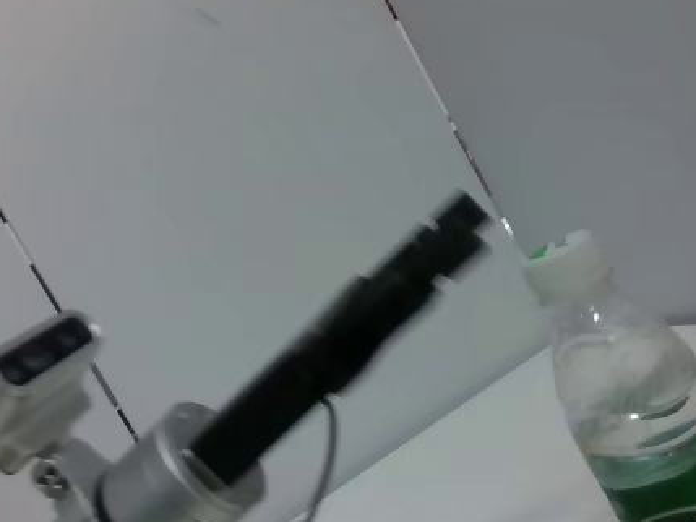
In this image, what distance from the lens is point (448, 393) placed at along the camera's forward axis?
924 mm

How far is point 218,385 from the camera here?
853 mm

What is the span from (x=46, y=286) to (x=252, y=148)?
0.212 metres

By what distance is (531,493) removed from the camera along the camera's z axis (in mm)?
648

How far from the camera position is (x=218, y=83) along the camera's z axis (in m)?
0.866

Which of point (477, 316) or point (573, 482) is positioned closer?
point (573, 482)

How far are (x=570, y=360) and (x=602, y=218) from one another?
46.7 centimetres

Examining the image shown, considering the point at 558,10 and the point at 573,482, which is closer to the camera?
the point at 573,482

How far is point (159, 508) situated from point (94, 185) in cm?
46.3

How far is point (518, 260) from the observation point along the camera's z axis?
37.65 inches

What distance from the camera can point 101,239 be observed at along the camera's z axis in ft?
2.713

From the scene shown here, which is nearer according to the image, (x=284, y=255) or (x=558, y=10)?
(x=558, y=10)

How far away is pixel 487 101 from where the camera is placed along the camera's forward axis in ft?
2.895

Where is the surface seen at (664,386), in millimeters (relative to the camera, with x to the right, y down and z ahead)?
(120, 48, 374)

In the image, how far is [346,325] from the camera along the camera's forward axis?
0.428m

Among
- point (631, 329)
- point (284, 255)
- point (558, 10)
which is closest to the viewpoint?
point (631, 329)

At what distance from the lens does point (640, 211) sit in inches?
31.25

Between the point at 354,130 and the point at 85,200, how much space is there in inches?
9.84

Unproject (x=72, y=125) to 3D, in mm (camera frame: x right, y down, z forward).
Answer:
(-229, -112, 822)

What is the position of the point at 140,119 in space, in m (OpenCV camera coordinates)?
(-0.177, -0.121, 0.841)

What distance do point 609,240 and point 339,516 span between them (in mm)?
326

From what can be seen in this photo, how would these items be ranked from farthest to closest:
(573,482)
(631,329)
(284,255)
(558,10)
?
(284,255), (558,10), (573,482), (631,329)

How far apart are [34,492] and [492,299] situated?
44.4cm
